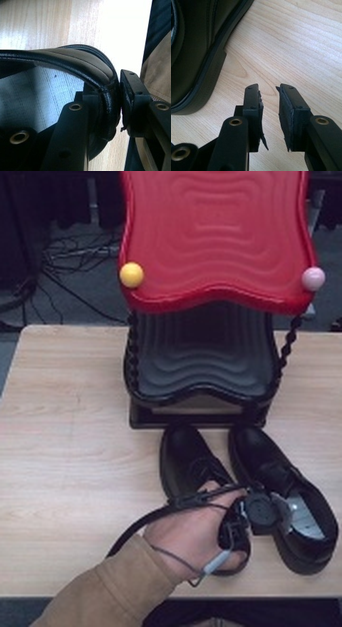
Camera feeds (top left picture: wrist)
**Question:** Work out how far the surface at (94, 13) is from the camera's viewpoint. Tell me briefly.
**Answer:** Along the camera's viewing axis, the surface at (94, 13) is 15.7 centimetres out.

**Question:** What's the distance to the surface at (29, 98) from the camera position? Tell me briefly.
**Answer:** Seen from the camera, the surface at (29, 98) lies at a depth of 15.0 centimetres.

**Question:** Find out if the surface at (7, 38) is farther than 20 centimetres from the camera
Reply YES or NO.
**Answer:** NO

